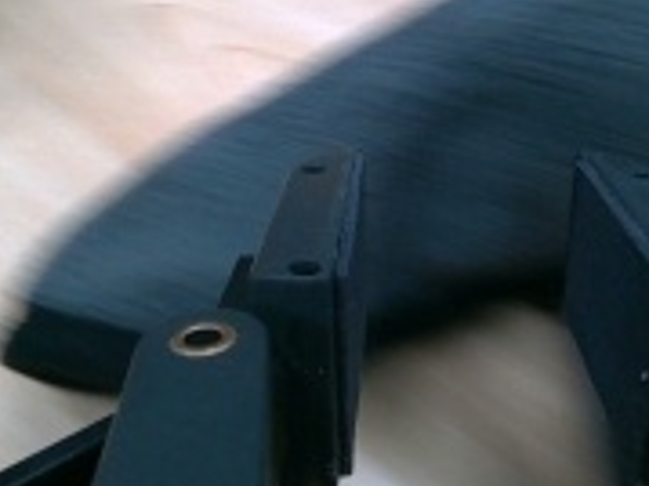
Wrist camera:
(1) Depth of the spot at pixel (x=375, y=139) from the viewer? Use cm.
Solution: Around 15.3 centimetres
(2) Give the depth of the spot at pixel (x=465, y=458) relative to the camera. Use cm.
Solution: Around 15.2 centimetres
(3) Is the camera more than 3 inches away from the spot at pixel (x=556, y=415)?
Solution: Yes
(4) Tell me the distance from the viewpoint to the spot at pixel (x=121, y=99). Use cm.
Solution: Around 20.9 centimetres
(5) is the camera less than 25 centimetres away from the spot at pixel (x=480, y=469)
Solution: Yes
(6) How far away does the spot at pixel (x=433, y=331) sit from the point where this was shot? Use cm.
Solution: Around 16.7 centimetres
